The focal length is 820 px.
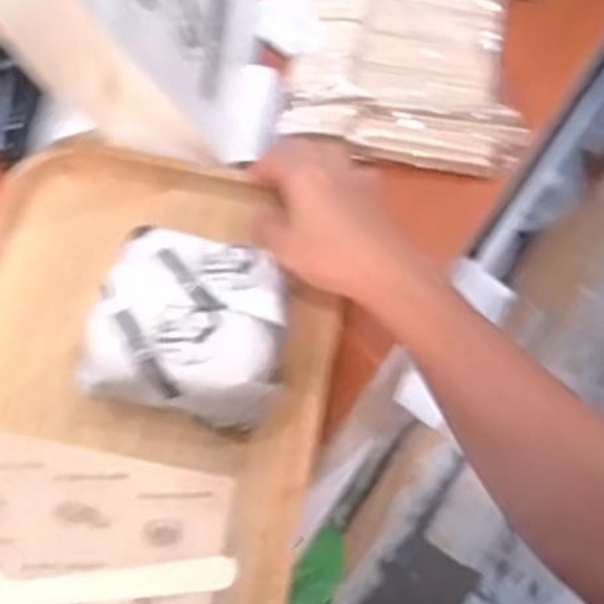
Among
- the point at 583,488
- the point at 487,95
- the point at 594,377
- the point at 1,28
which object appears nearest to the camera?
the point at 583,488

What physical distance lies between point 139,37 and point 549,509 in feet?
1.150

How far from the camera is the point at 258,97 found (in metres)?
0.570

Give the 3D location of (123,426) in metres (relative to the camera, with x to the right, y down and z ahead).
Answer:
(-0.102, 0.070, 0.486)

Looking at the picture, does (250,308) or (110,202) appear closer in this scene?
(250,308)

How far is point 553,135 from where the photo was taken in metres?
1.150

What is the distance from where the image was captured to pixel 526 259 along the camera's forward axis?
1.464m

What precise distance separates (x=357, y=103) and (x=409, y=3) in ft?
0.363

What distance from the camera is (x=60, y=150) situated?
21.81 inches

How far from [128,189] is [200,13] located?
12.8cm

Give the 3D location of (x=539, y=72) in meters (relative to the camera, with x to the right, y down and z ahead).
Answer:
(0.320, -0.309, 1.065)

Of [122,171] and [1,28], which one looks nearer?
[1,28]

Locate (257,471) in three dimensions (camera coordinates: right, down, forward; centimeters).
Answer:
(-2.6, 9.7, 49.6)

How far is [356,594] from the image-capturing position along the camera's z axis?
3.987ft

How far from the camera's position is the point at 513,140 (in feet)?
1.899

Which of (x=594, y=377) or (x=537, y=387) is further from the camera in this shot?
(x=594, y=377)

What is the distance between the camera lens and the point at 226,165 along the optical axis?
1.813 feet

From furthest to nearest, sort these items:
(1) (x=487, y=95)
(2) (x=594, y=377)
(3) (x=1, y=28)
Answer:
(2) (x=594, y=377) → (1) (x=487, y=95) → (3) (x=1, y=28)

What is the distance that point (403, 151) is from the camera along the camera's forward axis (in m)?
0.573

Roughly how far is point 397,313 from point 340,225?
0.057 m

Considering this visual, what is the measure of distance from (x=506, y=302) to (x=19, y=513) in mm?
653

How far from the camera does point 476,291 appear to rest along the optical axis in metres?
0.976

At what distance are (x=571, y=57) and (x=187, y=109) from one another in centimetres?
70.7
